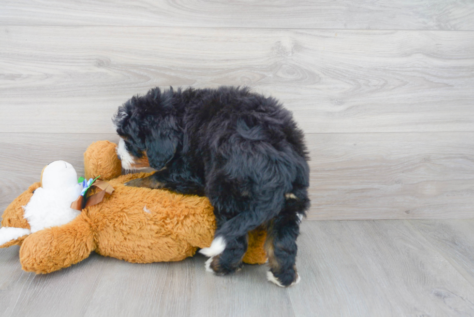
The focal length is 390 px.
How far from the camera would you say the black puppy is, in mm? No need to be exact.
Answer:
around 644 mm
